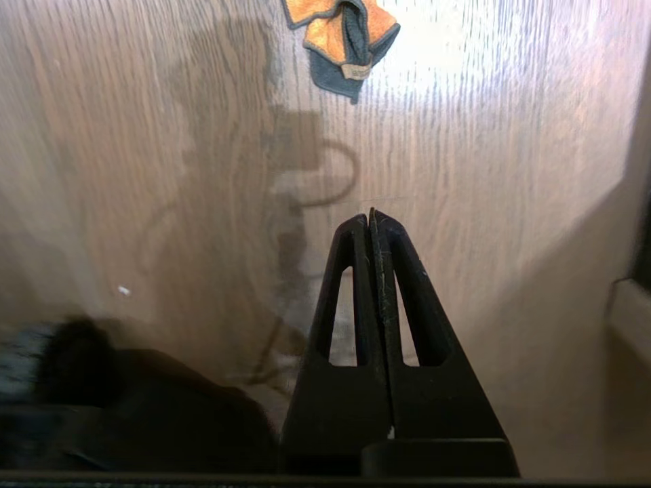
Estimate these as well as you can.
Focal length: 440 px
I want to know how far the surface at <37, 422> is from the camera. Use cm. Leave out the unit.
36
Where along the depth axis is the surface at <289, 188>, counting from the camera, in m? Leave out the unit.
0.46
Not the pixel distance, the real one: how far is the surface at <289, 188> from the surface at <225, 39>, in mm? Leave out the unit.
154
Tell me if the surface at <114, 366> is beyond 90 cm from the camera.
no
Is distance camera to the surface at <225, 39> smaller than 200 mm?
no
